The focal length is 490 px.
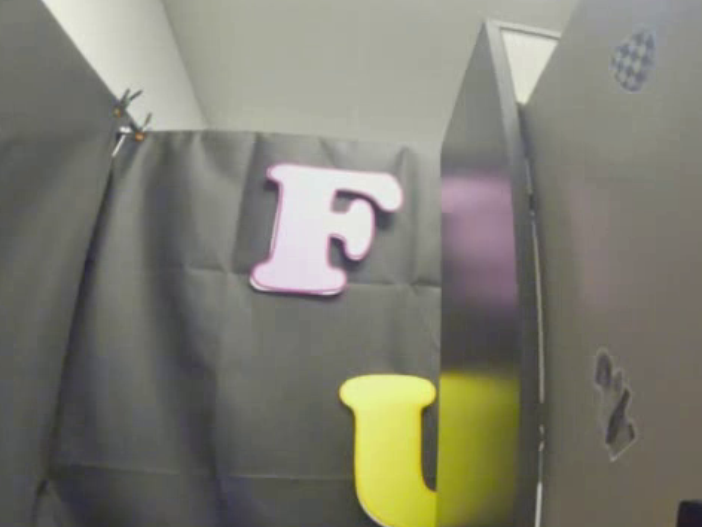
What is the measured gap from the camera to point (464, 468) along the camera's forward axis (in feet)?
1.46

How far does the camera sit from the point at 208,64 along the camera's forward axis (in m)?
2.32

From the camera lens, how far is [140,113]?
119.2cm

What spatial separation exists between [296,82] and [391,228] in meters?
1.85

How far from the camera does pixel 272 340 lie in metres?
0.88

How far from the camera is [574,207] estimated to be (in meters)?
0.31

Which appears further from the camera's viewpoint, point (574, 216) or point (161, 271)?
point (161, 271)

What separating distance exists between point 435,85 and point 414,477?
2324 millimetres

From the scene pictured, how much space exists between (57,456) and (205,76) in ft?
7.71

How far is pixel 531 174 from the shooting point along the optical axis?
39.9 cm

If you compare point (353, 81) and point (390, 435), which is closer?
point (390, 435)

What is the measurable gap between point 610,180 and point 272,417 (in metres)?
0.72

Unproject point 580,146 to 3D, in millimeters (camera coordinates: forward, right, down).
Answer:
(309, 160, -105)

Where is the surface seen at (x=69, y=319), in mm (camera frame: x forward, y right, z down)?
(818, -556, 90)

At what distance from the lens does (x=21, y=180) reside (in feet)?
2.35

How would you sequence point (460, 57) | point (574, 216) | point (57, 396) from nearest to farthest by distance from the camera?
point (574, 216), point (57, 396), point (460, 57)

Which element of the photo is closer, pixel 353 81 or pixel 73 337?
pixel 73 337

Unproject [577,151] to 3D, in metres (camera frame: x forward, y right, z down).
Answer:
(0.315, 0.160, -0.102)

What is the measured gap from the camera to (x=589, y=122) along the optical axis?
29.5 cm

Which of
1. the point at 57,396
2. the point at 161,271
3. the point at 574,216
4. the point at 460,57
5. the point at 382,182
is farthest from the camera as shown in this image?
the point at 460,57

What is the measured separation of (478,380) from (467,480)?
0.393 ft

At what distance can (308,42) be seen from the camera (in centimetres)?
219.6

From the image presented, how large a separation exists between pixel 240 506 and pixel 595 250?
747mm
